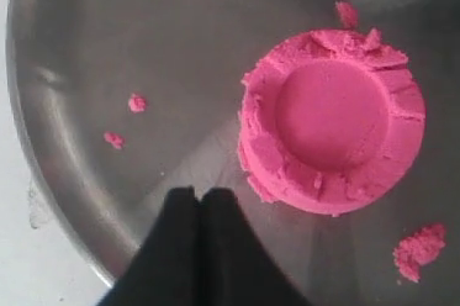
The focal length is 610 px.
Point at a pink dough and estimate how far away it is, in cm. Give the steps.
Pixel: (333, 105)
Edges: (241, 122), (424, 122)
Size in pixels = 424 - 241 = 183 px
Physical size ≈ 6.1 cm
Distance from the camera = focal length * physical size / size in pixels = 610 * 6.1 / 183 = 20.3 cm
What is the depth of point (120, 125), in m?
0.245
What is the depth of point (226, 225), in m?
0.099
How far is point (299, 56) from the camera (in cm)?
21.3
